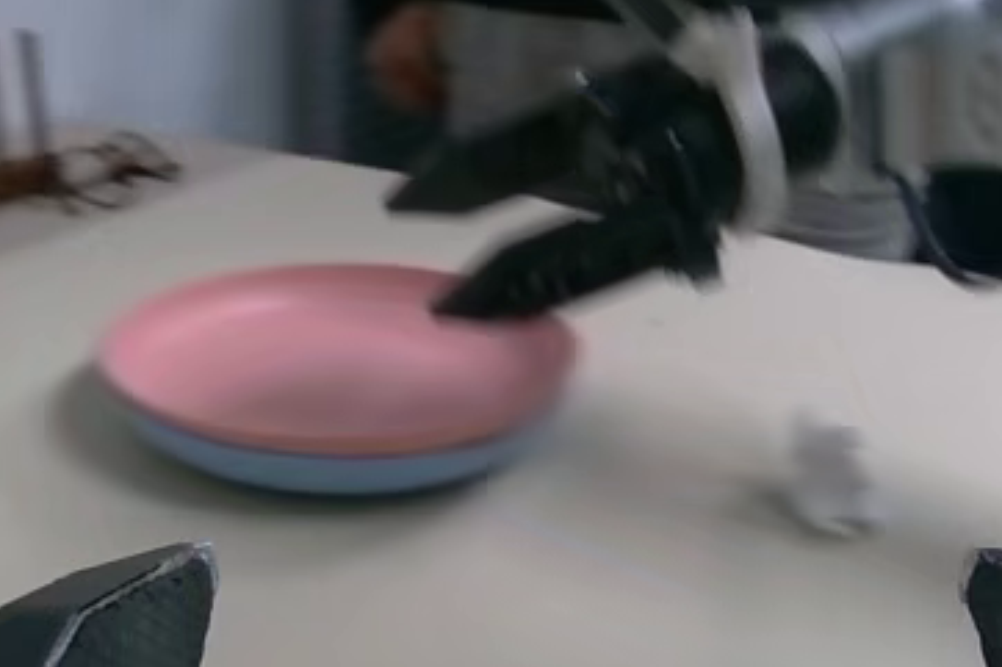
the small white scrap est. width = 3.3 cm
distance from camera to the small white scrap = 41.2 cm
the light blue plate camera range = 37.1 cm
